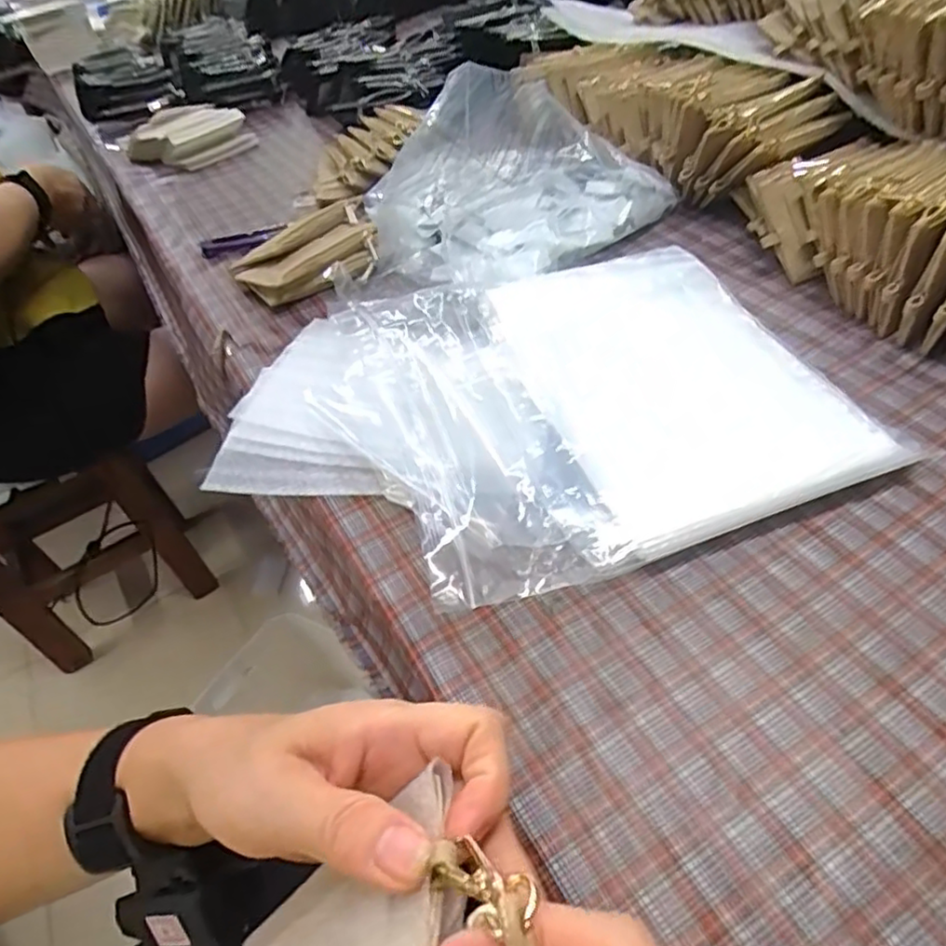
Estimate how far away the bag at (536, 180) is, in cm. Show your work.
Opposite edges: (364, 197), (676, 197)
Actual size: about 23.4 cm
Apparent size = 676 - 364 = 312 px
Focal length: about 640 px
Depth = focal length * actual size / apparent size = 640 * 23.4 / 312 = 48.0 cm
